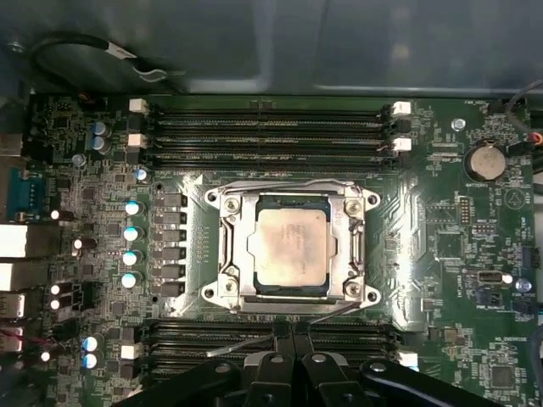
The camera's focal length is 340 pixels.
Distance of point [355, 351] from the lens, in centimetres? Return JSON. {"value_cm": 18.8}
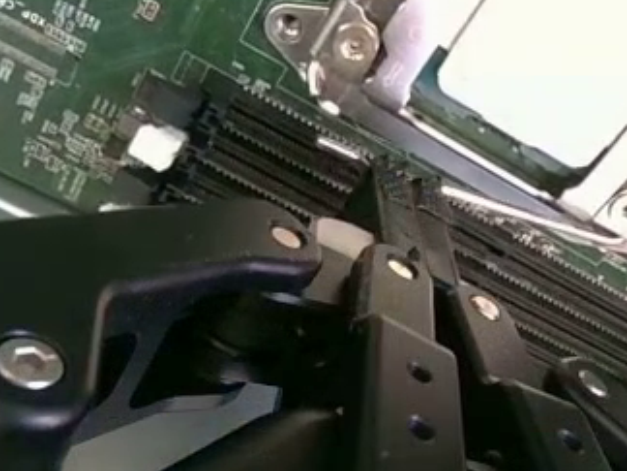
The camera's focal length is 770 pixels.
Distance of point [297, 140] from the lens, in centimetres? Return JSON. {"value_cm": 16.4}
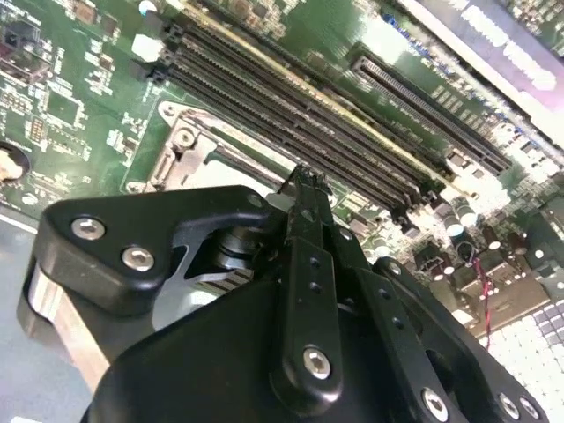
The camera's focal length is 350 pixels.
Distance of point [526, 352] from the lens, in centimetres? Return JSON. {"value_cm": 17.9}
